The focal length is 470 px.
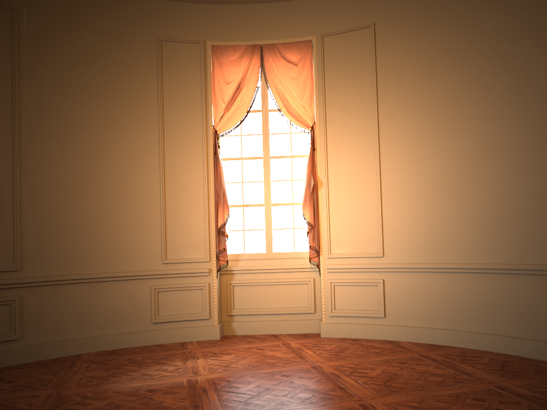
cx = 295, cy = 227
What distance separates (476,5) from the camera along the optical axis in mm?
4946

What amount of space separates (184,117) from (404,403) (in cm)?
427

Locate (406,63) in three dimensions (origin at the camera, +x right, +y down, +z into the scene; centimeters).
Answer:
(128, -189, 548)

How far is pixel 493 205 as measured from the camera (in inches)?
189

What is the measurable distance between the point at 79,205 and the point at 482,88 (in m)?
4.58

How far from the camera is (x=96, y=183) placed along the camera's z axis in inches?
217

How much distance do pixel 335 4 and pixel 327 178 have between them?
7.12ft

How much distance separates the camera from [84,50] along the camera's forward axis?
551 cm

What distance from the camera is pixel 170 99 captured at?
19.4ft

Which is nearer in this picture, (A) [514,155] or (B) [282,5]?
(A) [514,155]

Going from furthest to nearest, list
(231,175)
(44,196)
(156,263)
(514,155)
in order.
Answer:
1. (231,175)
2. (156,263)
3. (44,196)
4. (514,155)

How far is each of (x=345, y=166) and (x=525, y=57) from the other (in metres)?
2.21

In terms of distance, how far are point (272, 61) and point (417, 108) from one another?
1976mm

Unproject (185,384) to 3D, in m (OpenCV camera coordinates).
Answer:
(-0.93, 1.33, 3.99)

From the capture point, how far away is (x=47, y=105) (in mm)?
5241

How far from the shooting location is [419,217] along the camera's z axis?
5370 mm

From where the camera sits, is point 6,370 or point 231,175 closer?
point 6,370

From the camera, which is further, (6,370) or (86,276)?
(86,276)

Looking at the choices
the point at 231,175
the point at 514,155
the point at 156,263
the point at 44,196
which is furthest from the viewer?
the point at 231,175

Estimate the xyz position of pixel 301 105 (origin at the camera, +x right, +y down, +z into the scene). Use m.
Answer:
(0.07, -1.54, 5.99)

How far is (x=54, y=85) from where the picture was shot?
5299mm

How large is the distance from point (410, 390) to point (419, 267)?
1926 mm

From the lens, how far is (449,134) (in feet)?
16.9
